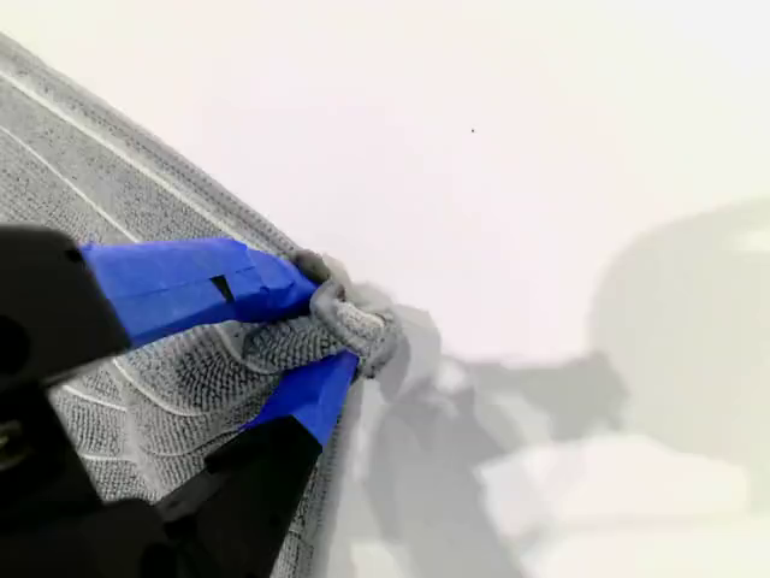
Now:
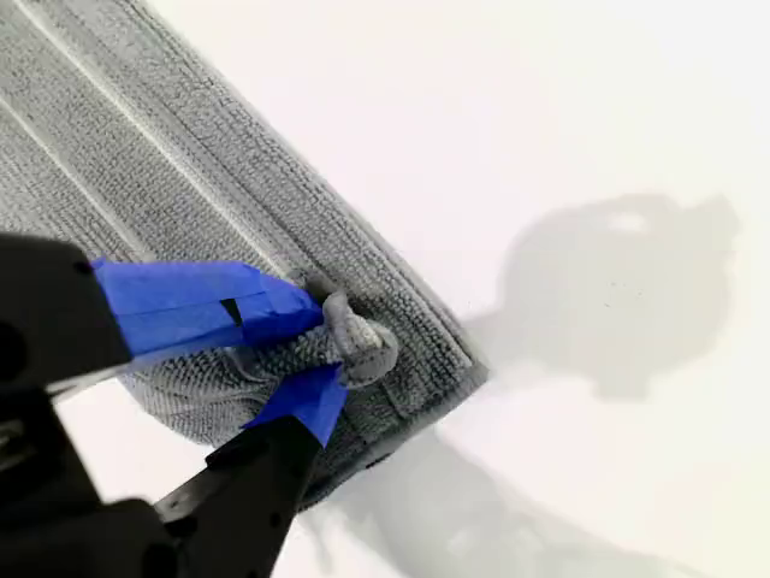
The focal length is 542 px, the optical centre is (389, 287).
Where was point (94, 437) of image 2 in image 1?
out of view
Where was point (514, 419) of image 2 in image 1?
out of view
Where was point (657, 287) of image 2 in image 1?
out of view
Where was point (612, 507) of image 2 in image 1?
out of view
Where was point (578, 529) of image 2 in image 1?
out of view
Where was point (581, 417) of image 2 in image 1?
out of view
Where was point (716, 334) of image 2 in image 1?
out of view
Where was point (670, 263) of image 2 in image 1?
out of view
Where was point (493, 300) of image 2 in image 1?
out of view
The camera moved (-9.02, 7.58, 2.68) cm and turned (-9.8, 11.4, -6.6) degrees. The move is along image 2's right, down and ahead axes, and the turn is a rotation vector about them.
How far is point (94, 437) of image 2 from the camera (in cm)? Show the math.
Match in image 1: out of view, so can't triangulate
Depth by eye ≈ 19.2 cm
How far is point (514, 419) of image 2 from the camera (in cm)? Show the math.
Match in image 1: out of view, so can't triangulate
Depth by eye ≈ 16.4 cm
